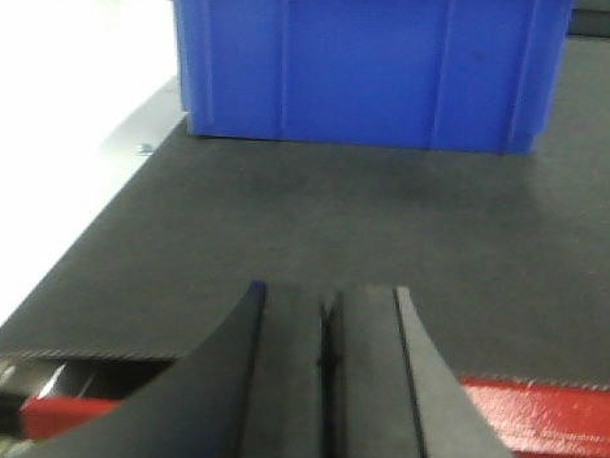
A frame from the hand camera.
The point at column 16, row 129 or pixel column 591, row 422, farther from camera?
The point at column 16, row 129
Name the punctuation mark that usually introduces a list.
A colon.
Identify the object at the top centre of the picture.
It is a blue container that looks like a plastic bin.
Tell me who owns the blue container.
Can't tell from the photo.
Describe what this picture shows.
A gripper reaches over a flat dark grey surface with a blue plastic container at the far side and a red edge along the near side.
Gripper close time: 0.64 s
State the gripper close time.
0.64 s
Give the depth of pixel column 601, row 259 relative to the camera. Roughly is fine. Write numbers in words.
Forty-one centimetres
